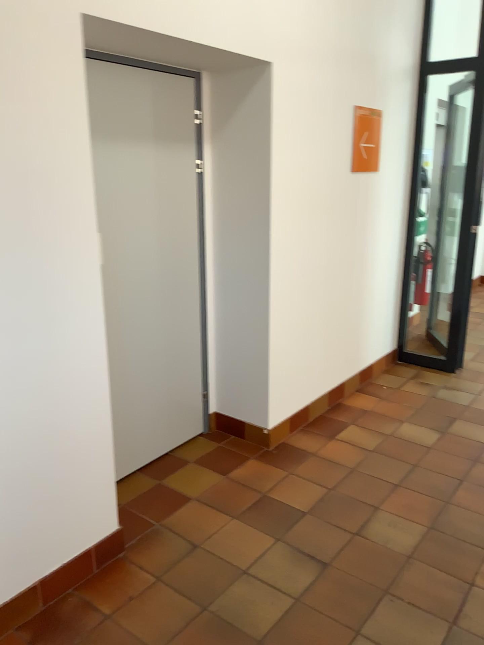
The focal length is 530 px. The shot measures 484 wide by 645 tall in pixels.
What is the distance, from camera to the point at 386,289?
4.45 meters

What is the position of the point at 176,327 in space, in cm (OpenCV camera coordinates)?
(-37, 7, 307)

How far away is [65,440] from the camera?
202 centimetres

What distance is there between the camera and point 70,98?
5.96 feet

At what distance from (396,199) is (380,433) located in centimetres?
195

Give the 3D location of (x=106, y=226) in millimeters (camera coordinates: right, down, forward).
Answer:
(-645, -423, 2553)

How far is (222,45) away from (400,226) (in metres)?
2.48

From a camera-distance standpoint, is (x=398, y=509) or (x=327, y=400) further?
(x=327, y=400)

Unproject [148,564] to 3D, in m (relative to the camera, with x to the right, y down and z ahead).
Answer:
(-0.38, 1.03, 2.21)

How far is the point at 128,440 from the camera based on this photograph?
288 cm

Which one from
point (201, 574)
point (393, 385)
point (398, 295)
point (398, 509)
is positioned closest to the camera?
point (201, 574)

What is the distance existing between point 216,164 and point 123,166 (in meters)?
0.57

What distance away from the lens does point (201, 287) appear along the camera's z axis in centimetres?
321

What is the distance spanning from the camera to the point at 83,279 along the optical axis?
1.97 meters

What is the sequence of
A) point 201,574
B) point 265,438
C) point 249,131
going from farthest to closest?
1. point 265,438
2. point 249,131
3. point 201,574

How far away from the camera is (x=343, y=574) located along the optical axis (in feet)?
7.09

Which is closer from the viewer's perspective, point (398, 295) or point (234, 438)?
point (234, 438)

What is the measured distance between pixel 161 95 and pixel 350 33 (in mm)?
1391

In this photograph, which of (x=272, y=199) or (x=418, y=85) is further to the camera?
(x=418, y=85)

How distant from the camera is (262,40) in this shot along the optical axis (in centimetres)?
260

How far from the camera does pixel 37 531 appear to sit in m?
1.99

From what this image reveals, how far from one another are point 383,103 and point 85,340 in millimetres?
2933

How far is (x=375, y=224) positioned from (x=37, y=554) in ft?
10.4
